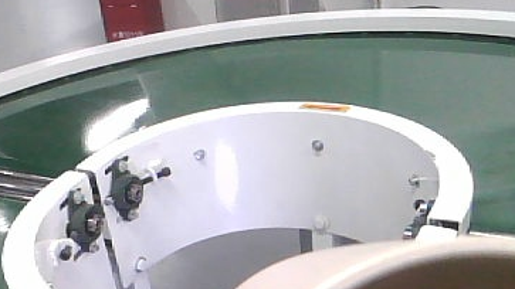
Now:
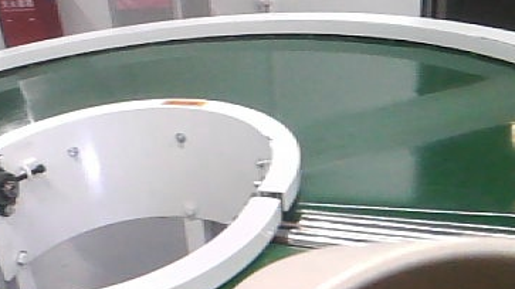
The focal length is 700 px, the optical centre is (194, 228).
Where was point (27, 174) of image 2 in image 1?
[152, 178]
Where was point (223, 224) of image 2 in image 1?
[354, 240]
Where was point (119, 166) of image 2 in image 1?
[247, 172]
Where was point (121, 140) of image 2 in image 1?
[251, 145]
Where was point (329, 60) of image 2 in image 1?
[483, 63]
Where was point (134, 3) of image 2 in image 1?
out of view
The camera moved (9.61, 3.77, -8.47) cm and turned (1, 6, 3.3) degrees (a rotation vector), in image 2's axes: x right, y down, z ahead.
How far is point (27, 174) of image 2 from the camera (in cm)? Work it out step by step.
Same point in image 1: (152, 178)
Lens distortion: small
Corrected for the turn = (152, 178) rotated by (-1, -6, -3.3) degrees = (75, 194)
Disparity in x = 75 - 27 = 48 px
Pixels from centre = 75 - 194 = -119 px
Depth = (focal length * move right - pixels from centre * move ahead) / disparity = (700 * 9.61 - (-119) * (-8.47)) / 48 = (6727 - 1007.93) / 48 = 5719.07 / 48 = 119.1 cm
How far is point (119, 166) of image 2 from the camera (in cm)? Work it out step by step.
Same point in image 1: (247, 172)
Lens distortion: small
Corrected for the turn = (247, 172) rotated by (-1, -6, -3.3) degrees = (171, 184)
Disparity in x = 171 - 119 = 52 px
Pixels from centre = 171 - 194 = -23 px
Depth = (focal length * move right - pixels from centre * move ahead) / disparity = (700 * 9.61 - (-23) * (-8.47)) / 52 = (6727 - 194.81) / 52 = 6532.19 / 52 = 125.6 cm
